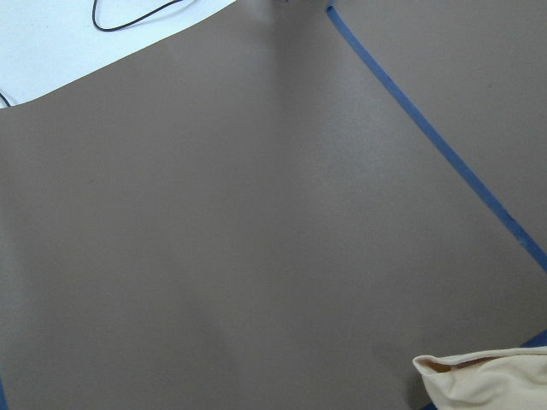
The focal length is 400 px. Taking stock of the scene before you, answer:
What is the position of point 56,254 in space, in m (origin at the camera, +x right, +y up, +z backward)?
(-0.180, -0.039, -0.329)

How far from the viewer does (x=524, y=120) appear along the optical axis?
339mm

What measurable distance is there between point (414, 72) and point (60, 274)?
0.355m

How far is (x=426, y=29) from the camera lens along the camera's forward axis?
384 millimetres

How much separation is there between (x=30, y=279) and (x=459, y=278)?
13.26 inches

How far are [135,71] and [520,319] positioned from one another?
0.395 metres

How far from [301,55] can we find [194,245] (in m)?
0.209

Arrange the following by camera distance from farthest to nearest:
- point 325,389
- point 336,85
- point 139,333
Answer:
point 336,85, point 139,333, point 325,389

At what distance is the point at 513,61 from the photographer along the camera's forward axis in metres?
0.363

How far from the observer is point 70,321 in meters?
0.307

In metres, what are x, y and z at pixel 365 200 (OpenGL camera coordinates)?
(0.075, 0.006, -0.324)

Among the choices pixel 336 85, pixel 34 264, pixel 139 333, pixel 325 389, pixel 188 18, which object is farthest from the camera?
pixel 188 18

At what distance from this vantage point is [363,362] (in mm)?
279

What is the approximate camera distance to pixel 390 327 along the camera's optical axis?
0.286 m

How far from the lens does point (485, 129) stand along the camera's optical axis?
339mm

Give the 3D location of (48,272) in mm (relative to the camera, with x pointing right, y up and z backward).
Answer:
(-184, -53, -323)

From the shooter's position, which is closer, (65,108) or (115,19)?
(65,108)

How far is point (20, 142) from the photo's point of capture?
0.374 m

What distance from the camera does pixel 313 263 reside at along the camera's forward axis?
12.14 inches

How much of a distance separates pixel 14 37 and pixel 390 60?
21.12 inches

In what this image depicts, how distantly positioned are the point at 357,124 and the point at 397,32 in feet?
0.368

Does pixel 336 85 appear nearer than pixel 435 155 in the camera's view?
No

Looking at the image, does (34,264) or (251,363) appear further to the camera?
(34,264)
